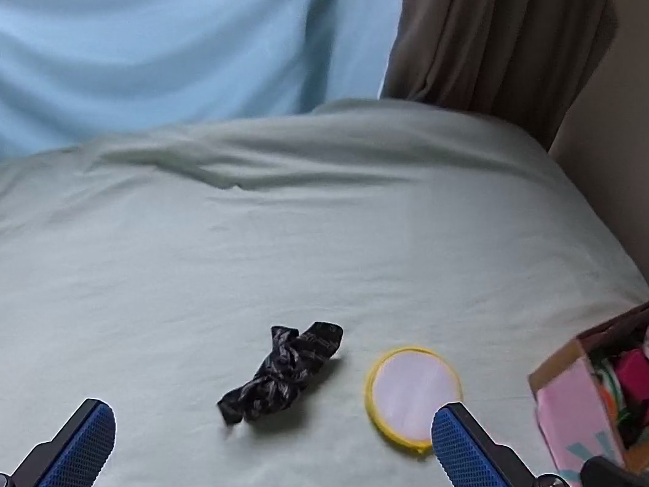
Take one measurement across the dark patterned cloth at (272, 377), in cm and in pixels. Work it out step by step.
Real size ≈ 12.3 cm
Edge pixels: (234, 424), (318, 322)
Apparent size = √((318 - 234)² + (424 - 322)²) = 132 px
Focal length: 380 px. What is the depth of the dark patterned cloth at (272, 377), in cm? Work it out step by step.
Depth = focal length · real size / apparent size = 380 · 12.3 / 132 = 35.4 cm
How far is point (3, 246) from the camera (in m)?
0.444
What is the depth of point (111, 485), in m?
0.292
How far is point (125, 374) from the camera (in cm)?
35.8
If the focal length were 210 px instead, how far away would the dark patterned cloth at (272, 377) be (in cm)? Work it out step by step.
Depth = focal length · real size / apparent size = 210 · 12.3 / 132 = 19.6 cm
